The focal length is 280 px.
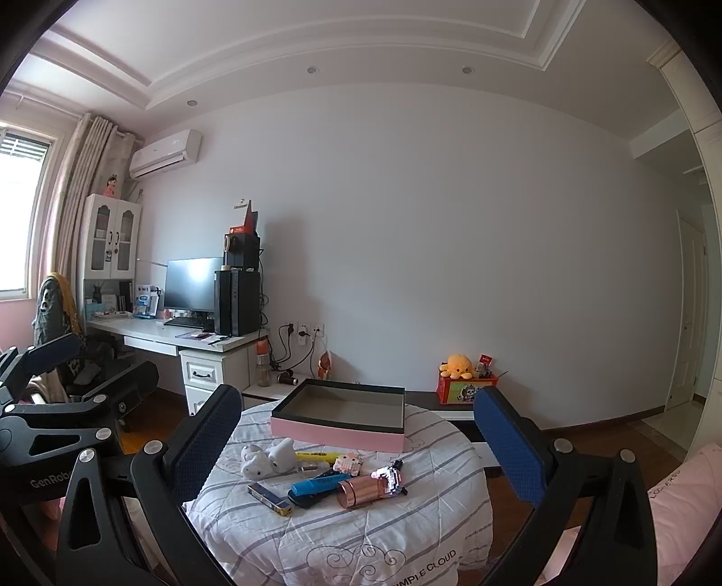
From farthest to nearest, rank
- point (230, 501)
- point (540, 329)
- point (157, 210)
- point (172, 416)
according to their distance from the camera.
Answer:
1. point (157, 210)
2. point (172, 416)
3. point (540, 329)
4. point (230, 501)

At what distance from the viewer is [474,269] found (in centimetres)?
155.3

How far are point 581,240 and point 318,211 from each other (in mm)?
1836

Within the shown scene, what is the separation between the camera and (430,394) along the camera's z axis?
1.575 m

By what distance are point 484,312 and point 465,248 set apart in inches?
15.71

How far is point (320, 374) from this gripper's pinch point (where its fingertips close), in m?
1.527

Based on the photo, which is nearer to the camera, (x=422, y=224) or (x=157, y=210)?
(x=422, y=224)

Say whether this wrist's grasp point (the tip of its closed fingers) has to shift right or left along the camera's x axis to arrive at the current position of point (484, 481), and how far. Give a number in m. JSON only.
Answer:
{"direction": "right", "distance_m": 0.226}

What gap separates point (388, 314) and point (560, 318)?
1175 millimetres

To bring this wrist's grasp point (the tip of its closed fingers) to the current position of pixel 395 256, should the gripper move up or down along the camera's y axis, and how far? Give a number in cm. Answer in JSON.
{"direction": "up", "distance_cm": 34.7}

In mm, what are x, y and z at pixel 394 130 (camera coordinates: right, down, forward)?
(261, -1190, 1563)

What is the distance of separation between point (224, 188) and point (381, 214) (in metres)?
1.163

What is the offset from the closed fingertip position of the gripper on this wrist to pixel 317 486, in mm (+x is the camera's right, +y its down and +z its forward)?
(-57, 229, 223)

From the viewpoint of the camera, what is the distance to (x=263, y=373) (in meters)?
1.476

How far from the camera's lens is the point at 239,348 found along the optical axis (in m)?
1.394

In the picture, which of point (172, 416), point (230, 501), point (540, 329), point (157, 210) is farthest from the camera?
point (157, 210)

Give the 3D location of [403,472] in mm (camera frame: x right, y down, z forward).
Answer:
(85, 290, 427)

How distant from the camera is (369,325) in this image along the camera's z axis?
1.653 m

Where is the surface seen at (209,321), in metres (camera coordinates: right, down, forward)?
(-0.970, 0.084, 1.671)

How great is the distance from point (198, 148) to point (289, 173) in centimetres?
96.8

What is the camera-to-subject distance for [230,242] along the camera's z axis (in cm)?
143.2

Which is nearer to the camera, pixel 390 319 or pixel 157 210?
pixel 390 319

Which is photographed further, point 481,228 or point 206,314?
point 206,314

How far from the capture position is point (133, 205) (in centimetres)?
176.8

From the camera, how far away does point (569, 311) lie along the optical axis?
147.1cm

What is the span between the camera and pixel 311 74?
56.91 inches

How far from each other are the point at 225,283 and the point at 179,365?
3.390 feet
